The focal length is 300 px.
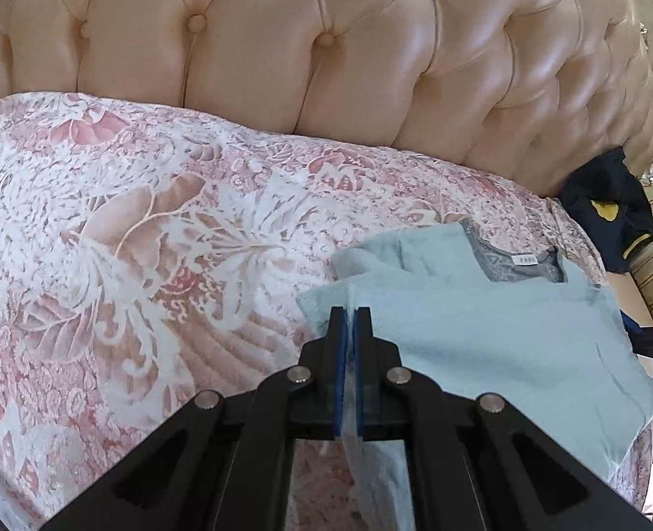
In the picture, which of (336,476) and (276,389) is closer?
(276,389)

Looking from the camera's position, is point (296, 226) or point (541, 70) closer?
point (296, 226)

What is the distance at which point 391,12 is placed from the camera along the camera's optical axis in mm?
205

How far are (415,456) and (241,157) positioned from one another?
0.239 metres

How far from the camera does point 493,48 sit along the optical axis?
242 mm

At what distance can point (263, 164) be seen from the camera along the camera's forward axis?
0.235 meters

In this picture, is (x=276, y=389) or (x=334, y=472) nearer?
(x=276, y=389)

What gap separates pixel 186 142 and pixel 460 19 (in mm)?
302

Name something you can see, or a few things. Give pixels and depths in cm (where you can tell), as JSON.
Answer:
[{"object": "pale blue shirt", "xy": [493, 327]}, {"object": "bedspread", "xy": [129, 241], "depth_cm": 14.9}, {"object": "tufted headboard", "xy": [322, 36], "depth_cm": 22.4}, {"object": "darker grey patterned collar", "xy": [514, 269]}]

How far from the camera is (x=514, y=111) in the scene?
0.332 metres

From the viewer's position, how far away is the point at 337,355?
0.091 m

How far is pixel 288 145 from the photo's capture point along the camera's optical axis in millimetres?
259

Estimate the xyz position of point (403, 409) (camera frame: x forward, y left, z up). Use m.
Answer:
(0.071, -0.020, -0.038)

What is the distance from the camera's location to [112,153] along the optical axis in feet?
0.584

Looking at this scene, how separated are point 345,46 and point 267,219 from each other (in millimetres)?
193

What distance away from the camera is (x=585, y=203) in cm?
46.5

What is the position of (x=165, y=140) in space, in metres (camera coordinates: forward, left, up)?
(0.210, 0.139, 0.102)

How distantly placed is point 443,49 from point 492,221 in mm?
210
